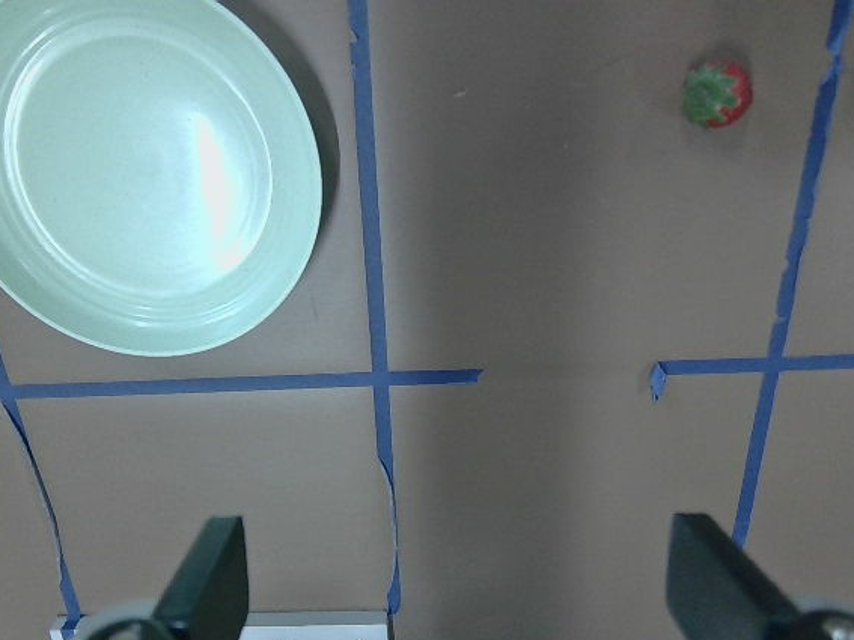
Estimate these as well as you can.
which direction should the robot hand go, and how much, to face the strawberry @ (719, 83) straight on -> 13.3 centimetres right and 13.0 centimetres up in the gripper's own frame.
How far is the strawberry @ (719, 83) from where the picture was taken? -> Looks like 33.4 centimetres.
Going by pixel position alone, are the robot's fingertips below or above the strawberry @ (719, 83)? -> In the image, the robot's fingertips are below the strawberry @ (719, 83).
